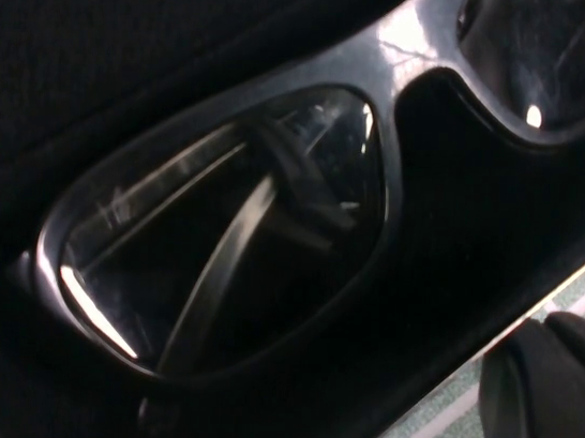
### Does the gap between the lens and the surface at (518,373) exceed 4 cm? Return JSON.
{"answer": true}

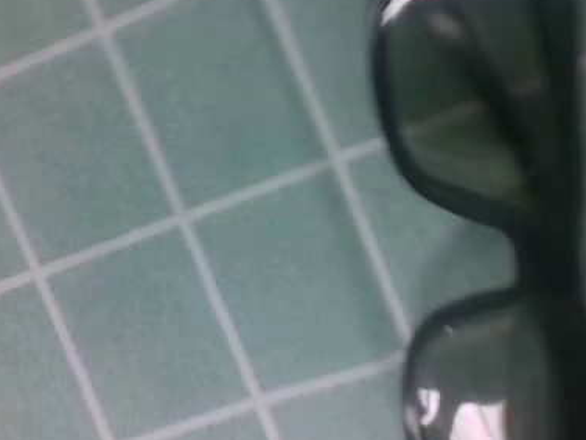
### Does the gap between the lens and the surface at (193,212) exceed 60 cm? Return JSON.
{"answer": false}

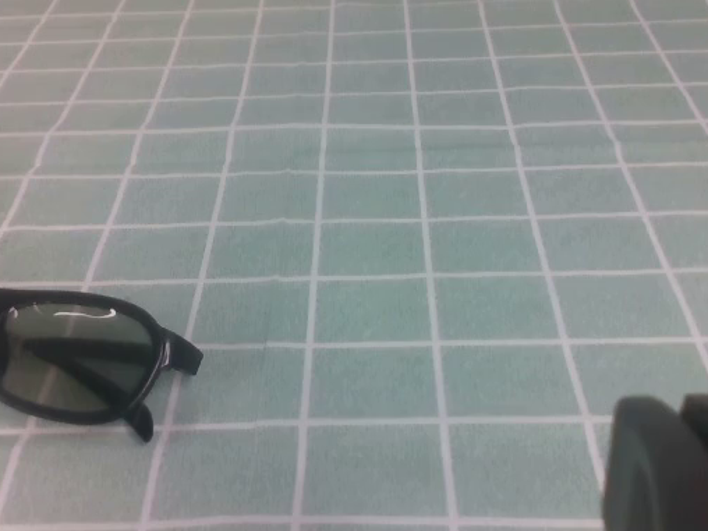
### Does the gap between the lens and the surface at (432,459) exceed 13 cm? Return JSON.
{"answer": true}

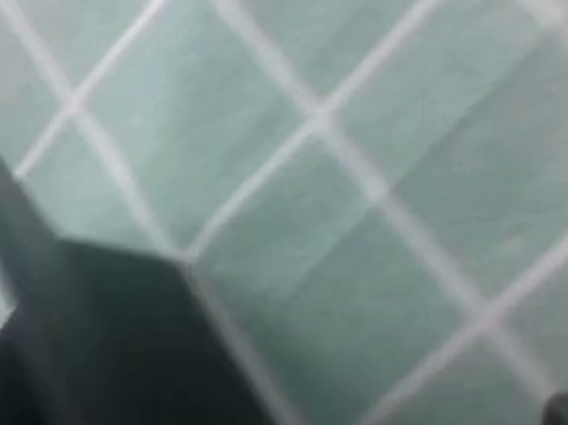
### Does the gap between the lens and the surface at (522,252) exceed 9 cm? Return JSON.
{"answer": true}

